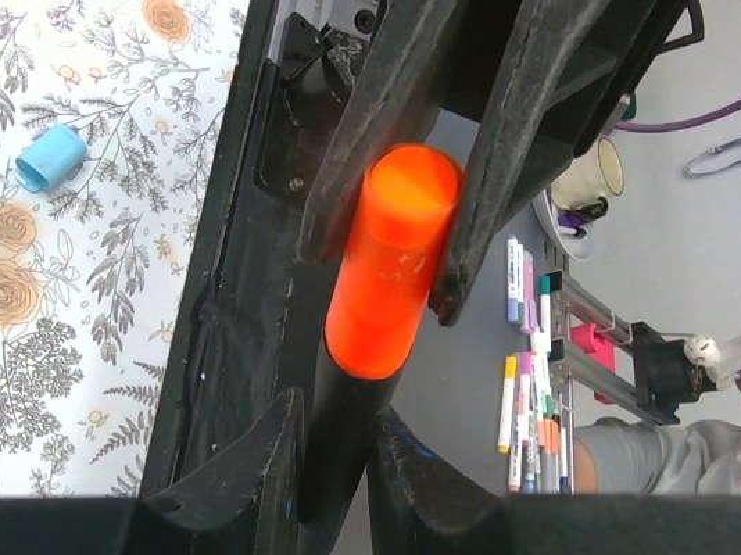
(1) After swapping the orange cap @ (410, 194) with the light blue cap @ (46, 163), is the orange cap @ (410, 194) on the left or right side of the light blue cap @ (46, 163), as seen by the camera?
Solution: Left
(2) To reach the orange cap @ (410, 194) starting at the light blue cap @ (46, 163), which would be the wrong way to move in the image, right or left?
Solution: Left
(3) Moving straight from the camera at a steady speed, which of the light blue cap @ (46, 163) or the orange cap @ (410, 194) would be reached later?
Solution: The light blue cap
